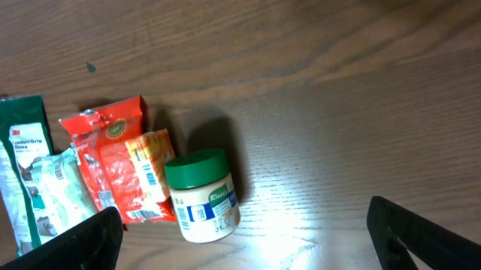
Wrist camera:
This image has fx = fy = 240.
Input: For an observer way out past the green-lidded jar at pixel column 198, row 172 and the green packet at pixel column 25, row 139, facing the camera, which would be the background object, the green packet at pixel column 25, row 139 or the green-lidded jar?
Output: The green-lidded jar.
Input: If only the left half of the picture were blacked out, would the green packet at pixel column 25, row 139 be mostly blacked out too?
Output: Yes.
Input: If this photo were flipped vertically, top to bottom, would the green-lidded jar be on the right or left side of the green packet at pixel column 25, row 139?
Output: Right.
